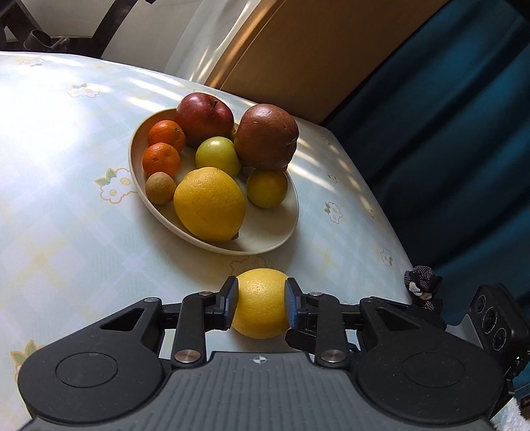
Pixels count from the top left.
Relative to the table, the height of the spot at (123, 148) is 0 mm.
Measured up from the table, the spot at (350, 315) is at 120 mm.
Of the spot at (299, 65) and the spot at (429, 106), the spot at (299, 65) is lower.
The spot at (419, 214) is 58 mm above the table.
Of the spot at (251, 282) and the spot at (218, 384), the spot at (251, 282) is lower.
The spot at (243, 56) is 66 mm above the table.
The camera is 182 mm above the table.
